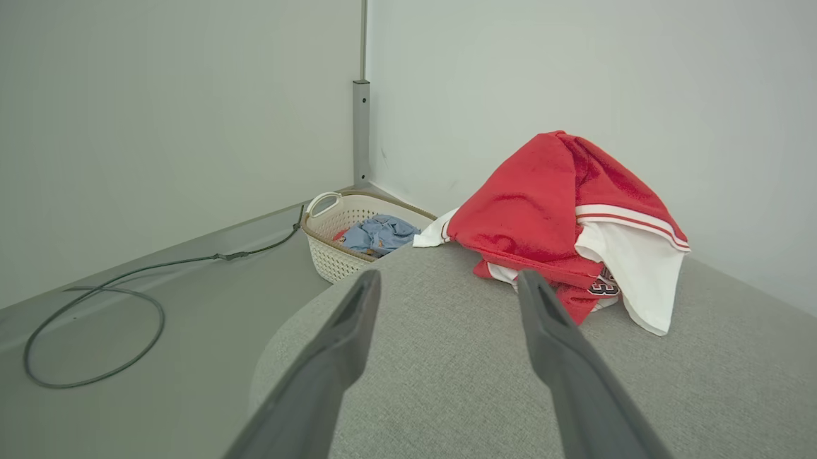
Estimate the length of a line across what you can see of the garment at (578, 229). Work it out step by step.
Physical size: about 20.9 cm
Edge pixels: (483, 185), (677, 276)
Apparent size = sqrt((677 - 483)^2 + (276 - 185)^2) = 214 px
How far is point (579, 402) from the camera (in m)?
0.067
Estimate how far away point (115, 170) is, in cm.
53.5
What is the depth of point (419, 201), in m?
0.977
